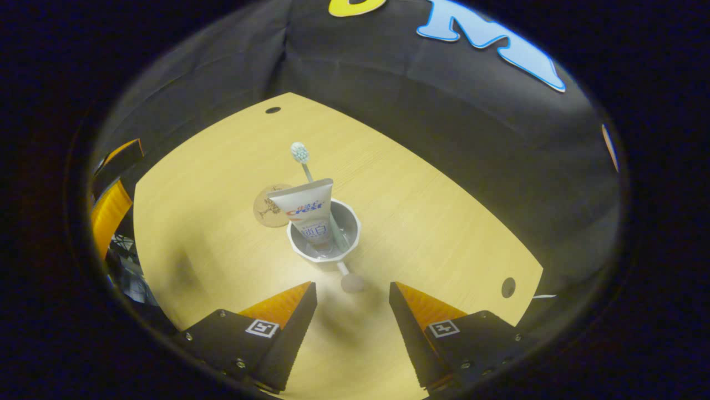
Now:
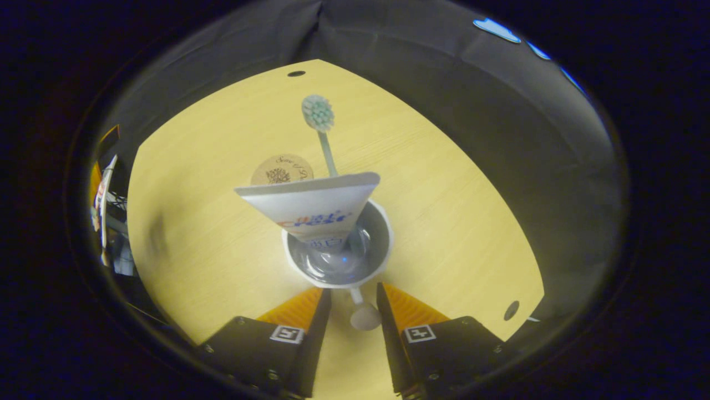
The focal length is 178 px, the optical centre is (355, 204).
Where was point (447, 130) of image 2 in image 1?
[407, 143]
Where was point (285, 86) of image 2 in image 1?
[265, 124]
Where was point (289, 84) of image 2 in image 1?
[268, 121]
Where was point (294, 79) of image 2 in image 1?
[272, 116]
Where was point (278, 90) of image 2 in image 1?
[259, 128]
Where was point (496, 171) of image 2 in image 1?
[455, 169]
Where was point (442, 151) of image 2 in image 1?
[404, 162]
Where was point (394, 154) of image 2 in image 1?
[363, 172]
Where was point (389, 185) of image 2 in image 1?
[362, 195]
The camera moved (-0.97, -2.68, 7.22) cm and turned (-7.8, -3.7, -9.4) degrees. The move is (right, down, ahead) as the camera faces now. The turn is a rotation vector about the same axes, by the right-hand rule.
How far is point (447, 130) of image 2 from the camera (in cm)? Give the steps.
In image 1: (407, 143)
Lens distortion: too large to triangulate
Estimated depth ~ 36.2 cm
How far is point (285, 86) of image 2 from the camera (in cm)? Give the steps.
In image 1: (265, 124)
Lens distortion: too large to triangulate
Estimated depth ~ 35.2 cm
